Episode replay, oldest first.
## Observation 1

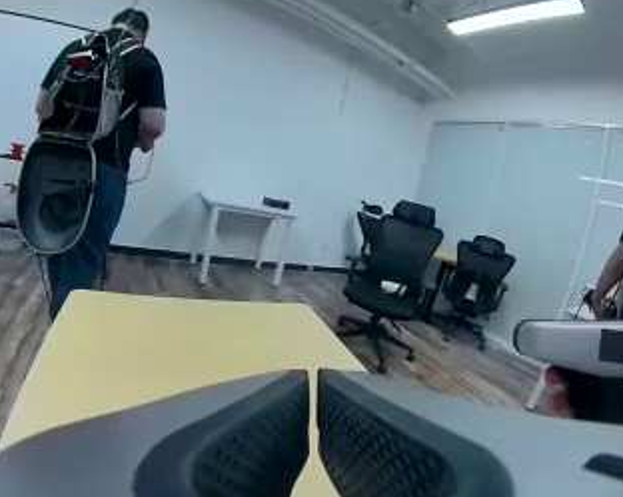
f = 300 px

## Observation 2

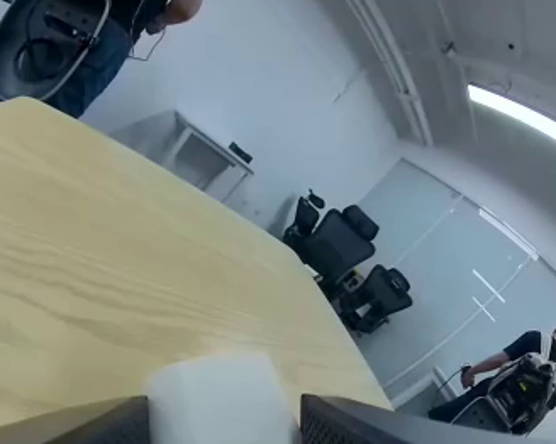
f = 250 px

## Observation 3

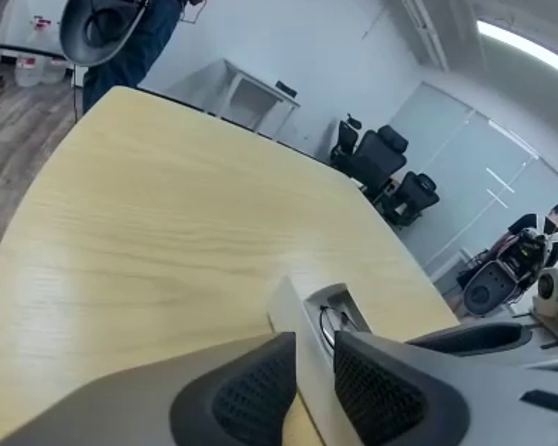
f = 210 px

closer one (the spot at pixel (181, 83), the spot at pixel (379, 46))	the spot at pixel (181, 83)
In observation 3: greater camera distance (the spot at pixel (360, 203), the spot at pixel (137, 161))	the spot at pixel (360, 203)
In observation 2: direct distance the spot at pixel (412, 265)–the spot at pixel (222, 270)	3.59m
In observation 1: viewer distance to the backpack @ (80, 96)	0.99m
